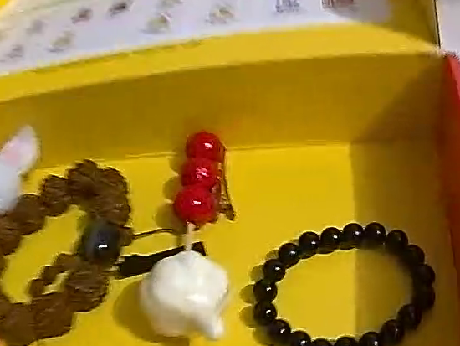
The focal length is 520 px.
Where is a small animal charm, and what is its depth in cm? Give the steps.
Pixel: (185, 291)
Opposite edges: (139, 290), (227, 296)
Apparent size = sqrt((227 - 139)^2 + (296 - 290)^2) = 88 px
Actual size: about 3.4 cm
Distance = focal length * actual size / apparent size = 520 * 3.4 / 88 = 20.1 cm
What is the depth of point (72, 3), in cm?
33.4
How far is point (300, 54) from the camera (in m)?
0.216
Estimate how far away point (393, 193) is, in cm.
22.2
